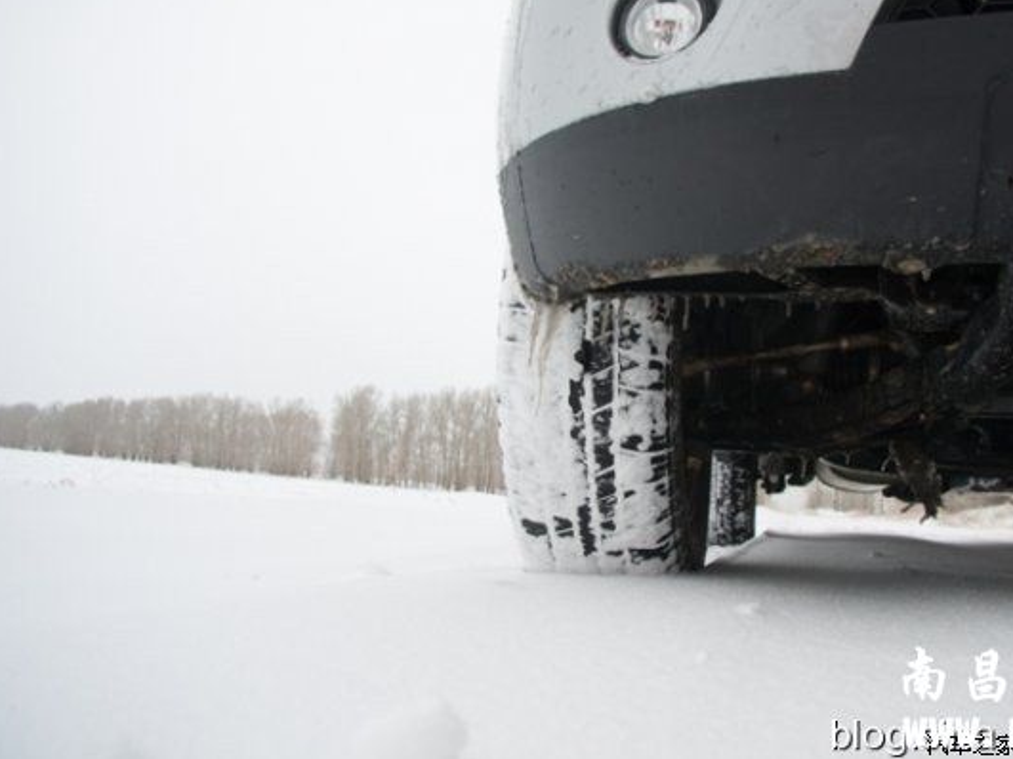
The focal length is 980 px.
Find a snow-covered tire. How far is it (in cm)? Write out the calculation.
Pixel: (598, 437)
Endpoints: (510, 269), (632, 571)
Size in pixels = sqrt((632 - 510)**2 + (571 - 269)**2) = 326 px
Physical size ~ 42.5 cm
Depth = focal length * physical size / size in pixels = 980 * 42.5 / 326 = 127.8 cm
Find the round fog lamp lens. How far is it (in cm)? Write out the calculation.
Pixel: (662, 21)
Endpoints: (624, 42), (701, 0)
Size in pixels = sqrt((701 - 624)**2 + (42 - 0)**2) = 88 px
Physical size ~ 8.3 cm
Depth = focal length * physical size / size in pixels = 980 * 8.3 / 88 = 92.4 cm
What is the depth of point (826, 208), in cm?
87.4
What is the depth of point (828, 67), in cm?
86.1
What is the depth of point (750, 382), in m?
1.456
